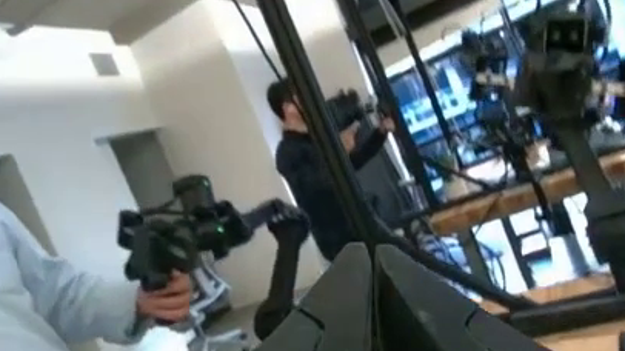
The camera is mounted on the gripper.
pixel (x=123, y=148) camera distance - 174.5in
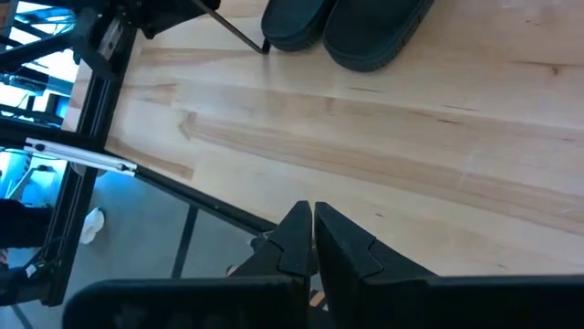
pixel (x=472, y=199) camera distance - 8.9in
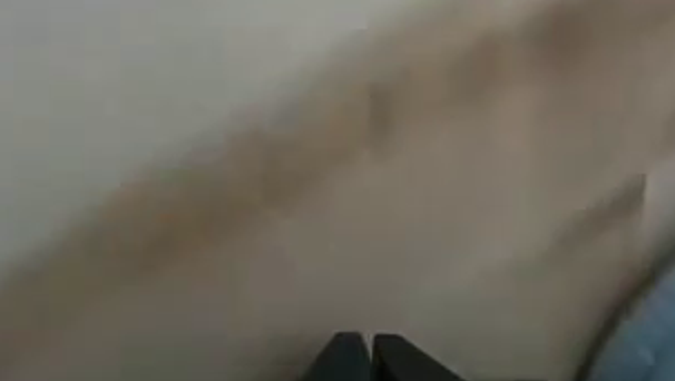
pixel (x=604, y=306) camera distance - 5.9in
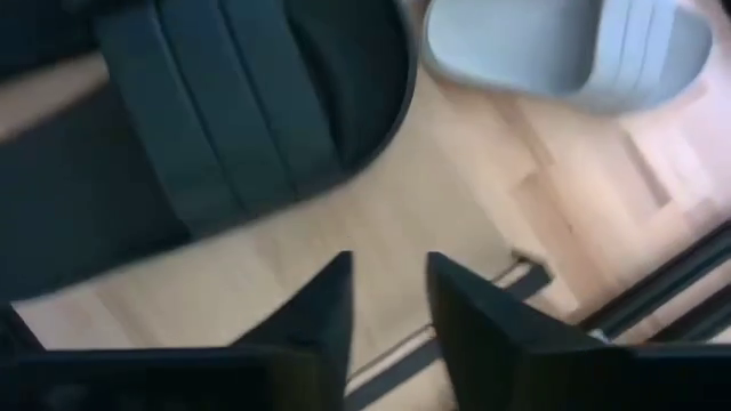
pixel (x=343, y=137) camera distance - 7.3in
